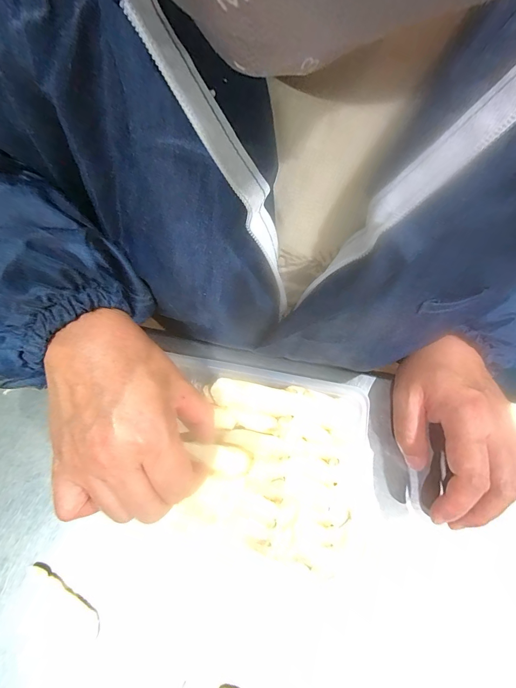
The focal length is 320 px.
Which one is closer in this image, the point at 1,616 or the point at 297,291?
the point at 297,291

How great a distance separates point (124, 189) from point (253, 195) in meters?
0.09

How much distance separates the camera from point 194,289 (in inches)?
8.76

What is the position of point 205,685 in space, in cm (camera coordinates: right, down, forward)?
(-3.6, 23.3, 21.8)

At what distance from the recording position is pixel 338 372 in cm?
31.1

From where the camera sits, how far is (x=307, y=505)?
23.8 cm

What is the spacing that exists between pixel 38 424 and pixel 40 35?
276mm

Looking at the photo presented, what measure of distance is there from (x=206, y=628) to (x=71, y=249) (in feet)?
0.89

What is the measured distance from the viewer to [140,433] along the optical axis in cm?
17.8

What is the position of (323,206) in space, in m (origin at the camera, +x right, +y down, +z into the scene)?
(0.035, -0.074, 0.172)

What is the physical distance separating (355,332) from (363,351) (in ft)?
0.11

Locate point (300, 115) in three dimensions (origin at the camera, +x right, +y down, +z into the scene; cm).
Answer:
(1.9, -10.4, 14.5)

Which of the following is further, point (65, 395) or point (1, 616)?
point (1, 616)

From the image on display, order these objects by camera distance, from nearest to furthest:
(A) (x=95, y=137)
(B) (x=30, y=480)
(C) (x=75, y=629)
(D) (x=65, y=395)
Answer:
1. (A) (x=95, y=137)
2. (D) (x=65, y=395)
3. (C) (x=75, y=629)
4. (B) (x=30, y=480)

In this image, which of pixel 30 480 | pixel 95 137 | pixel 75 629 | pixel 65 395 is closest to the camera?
pixel 95 137

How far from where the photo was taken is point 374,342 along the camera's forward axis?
0.23 meters

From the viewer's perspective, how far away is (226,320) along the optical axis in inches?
9.68

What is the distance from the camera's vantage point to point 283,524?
0.23m

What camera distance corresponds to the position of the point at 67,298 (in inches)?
7.58

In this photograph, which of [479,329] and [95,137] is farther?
[479,329]

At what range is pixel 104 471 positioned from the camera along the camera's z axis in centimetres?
18.3

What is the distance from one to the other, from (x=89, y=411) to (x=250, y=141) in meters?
0.17

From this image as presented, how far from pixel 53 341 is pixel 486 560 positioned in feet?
1.36
